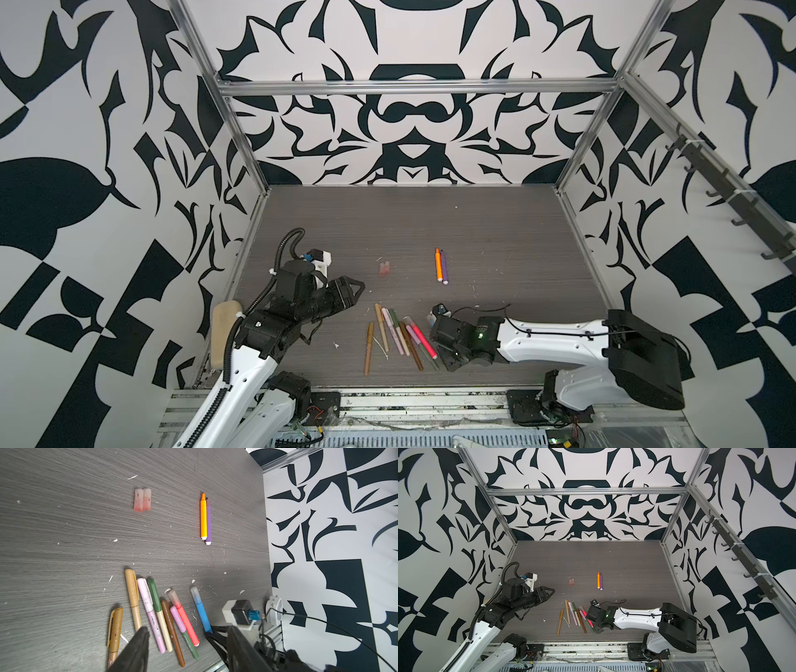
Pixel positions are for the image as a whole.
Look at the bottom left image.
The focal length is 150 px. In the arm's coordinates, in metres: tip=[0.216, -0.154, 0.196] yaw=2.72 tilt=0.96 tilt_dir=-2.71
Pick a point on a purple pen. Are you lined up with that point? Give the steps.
Purple pen: at (208, 523)
Spot straight below the gripper: (97, 604)
Offset right in the picture ~ 0.243 m
Offset up in the picture ~ 0.170 m
Picture right, in the arm's axes = (cos(yaw), sin(yaw)) = (cos(2.72), sin(2.72)) = (-0.912, 0.409)
Picture up, in the arm's axes = (-sin(yaw), cos(yaw)) = (-0.409, -0.912)
Move = offset right * picture right + offset up * picture up = 0.243 * (-0.912, 0.409) + 0.170 * (-0.409, -0.912) = (-0.291, -0.056) m
New position = tip + move = (0.216, -0.154) + (-0.291, -0.056) = (-0.075, -0.210) m
Length of the move = sqrt((-0.291)**2 + (-0.056)**2) = 0.296 m
Lined up (within 0.02 m)? 0.296 >= 0.02, so no
